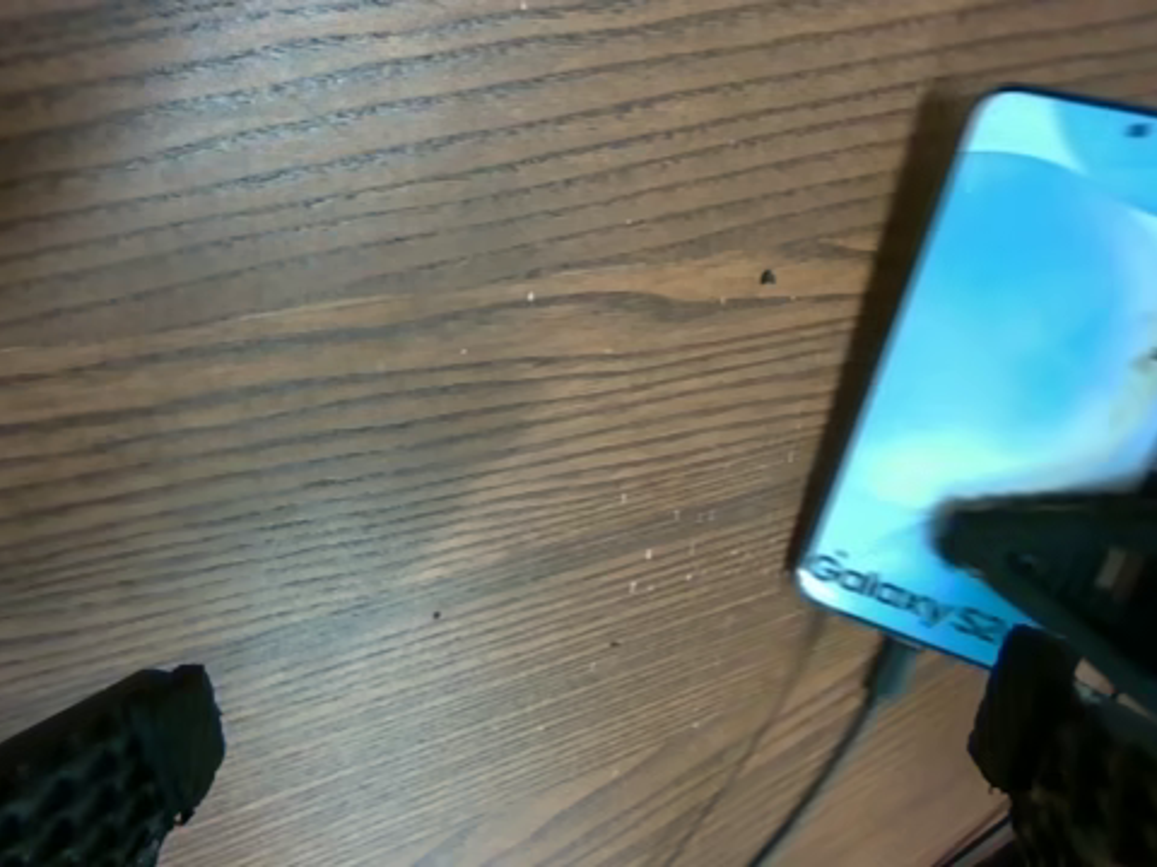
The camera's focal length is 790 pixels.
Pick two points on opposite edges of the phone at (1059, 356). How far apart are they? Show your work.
Actual size: about 15.6 cm
Edge pixels: (946, 652), (1155, 110)
Apparent size = sqrt((1155 - 946)^2 + (652 - 110)^2) = 581 px
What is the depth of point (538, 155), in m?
0.164
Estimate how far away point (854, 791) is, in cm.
33.8
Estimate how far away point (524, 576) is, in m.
0.207
